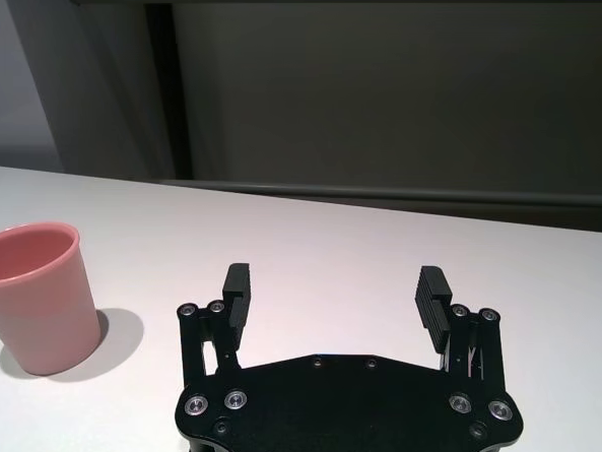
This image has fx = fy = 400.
Operator: I'd like the distance from the camera to the spot at pixel [226, 20]. Answer in mm. Number only.
Robot: 819
Operator: depth check: the spot at pixel [600, 271] vs the spot at pixel [369, 97], which is farther
Robot: spot at pixel [369, 97]
Operator: Along the camera's depth axis, how much farther is the spot at pixel [196, 129] than the spot at pixel [484, 332] in mm? Number only.
Robot: 833
Operator: Are the camera and the spot at pixel [321, 49] less than 500 millimeters apart?
Robot: No.
Operator: what depth is the spot at pixel [57, 94] at
Answer in mm. Number only.
Robot: 606
Operator: Estimate the real-world distance between the spot at pixel [196, 129] and the spot at pixel [57, 94]. Answer in mm. Number only.
Robot: 382
Operator: distance the spot at pixel [226, 20] and the spot at pixel [484, 332]
Answer in mm. Number only.
Robot: 850
